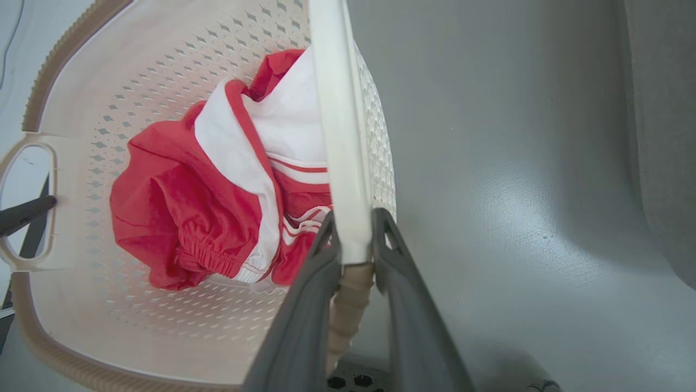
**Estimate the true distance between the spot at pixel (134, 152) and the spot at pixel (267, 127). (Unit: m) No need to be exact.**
Just about 0.14 m.

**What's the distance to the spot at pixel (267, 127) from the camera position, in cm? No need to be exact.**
20 cm or so.

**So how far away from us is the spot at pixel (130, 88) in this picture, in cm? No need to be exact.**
That's 23 cm.

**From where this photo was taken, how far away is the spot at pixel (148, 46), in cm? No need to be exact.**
20 cm.

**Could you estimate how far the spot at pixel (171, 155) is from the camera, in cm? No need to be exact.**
22 cm, roughly.

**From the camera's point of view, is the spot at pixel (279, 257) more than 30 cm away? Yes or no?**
No

